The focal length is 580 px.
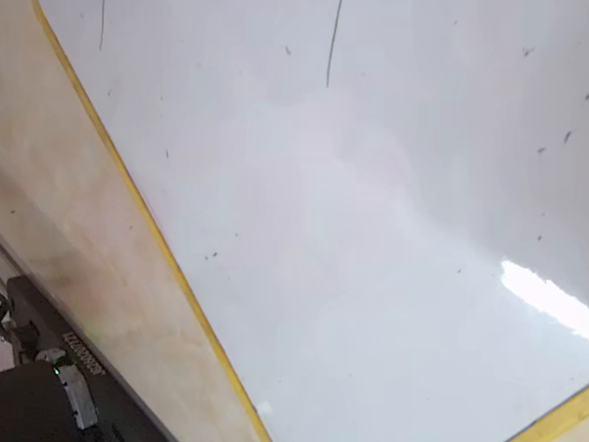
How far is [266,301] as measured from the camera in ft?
0.739

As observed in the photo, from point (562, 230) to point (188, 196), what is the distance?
16.4 centimetres

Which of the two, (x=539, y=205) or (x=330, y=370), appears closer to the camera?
(x=539, y=205)

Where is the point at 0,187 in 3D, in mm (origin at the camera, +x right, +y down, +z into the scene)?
(-179, -17, 431)

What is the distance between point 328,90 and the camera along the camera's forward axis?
183 millimetres

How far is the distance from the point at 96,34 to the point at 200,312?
12.4 cm

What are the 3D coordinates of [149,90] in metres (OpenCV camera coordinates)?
(-0.055, -0.048, 0.265)

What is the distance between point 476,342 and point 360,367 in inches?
1.93

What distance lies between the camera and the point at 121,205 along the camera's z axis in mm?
303

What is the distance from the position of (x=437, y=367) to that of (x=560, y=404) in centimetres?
3.9

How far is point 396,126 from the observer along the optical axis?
164 millimetres

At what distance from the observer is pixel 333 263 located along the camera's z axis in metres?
0.193

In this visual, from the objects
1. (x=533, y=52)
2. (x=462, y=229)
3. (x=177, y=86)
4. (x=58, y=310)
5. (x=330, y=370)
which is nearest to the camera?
(x=533, y=52)

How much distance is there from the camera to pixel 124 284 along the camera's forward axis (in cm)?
31.7

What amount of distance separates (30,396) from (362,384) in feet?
0.759

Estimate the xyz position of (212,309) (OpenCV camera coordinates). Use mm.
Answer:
(-32, 35, 257)

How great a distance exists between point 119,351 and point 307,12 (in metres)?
0.218

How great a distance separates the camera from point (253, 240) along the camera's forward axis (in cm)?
22.5

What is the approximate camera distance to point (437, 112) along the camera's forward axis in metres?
0.152

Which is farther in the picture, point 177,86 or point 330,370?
point 177,86

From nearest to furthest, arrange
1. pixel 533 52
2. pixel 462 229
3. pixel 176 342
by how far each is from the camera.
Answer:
pixel 533 52, pixel 462 229, pixel 176 342

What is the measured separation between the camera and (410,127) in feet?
0.526

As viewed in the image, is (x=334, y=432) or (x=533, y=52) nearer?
(x=533, y=52)
